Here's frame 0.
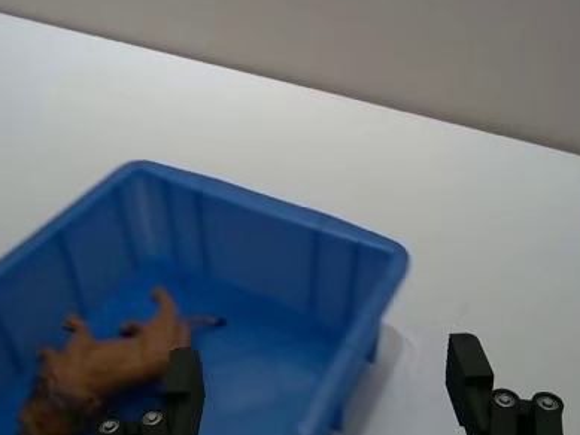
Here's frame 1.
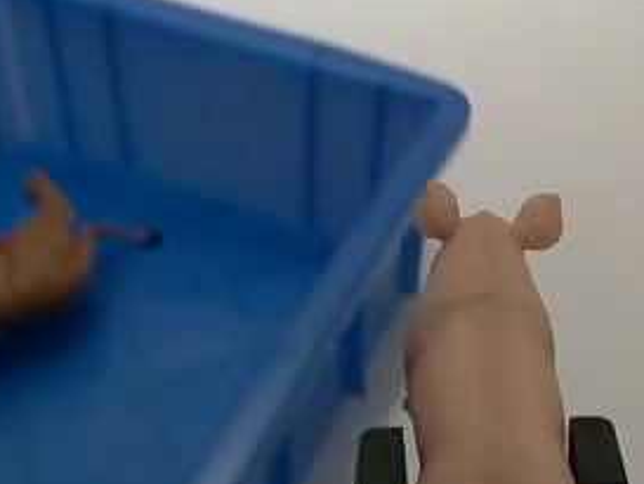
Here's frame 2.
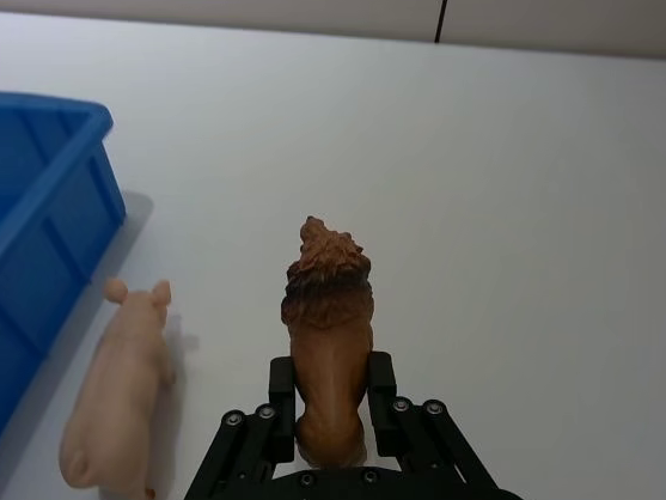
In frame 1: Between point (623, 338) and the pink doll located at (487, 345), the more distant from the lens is point (623, 338).
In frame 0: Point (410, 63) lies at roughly 52.2 cm from the camera.
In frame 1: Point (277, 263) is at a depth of 32.5 cm.
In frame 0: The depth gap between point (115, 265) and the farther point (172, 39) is 27.0 cm.
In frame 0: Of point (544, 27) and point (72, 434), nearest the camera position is point (72, 434).
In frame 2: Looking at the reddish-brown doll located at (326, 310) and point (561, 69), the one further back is point (561, 69).
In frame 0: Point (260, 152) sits 48.8 cm from the camera.
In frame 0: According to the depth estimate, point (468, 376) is 15.6 cm from the camera.
